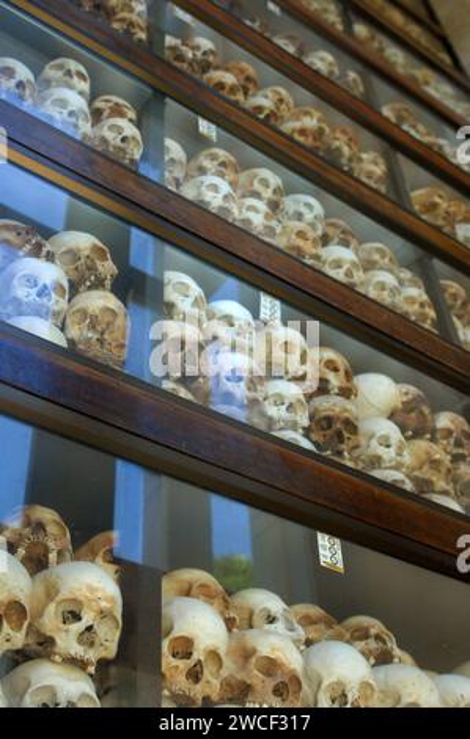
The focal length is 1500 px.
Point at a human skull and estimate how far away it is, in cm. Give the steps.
Pixel: (192, 650)
Opposite edges: (190, 598), (195, 705)
Span in pixels = √((195 - 190)² + (705 - 598)²) = 107 px
Physical span ≈ 16.0 cm
Distance from the camera = focal length · physical span / span in pixels = 1500 · 16.0 / 107 = 224.3 cm
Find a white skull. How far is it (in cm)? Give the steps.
Pixel: (76, 615)
Opposite edges: (73, 562), (79, 665)
Span in pixels = √((79 - 73)² + (665 - 562)²) = 103 px
Physical span ≈ 15.0 cm
Distance from the camera = focal length · physical span / span in pixels = 1500 · 15.0 / 103 = 218.4 cm
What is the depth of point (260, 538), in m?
2.412
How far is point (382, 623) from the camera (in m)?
2.643
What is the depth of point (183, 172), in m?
3.130
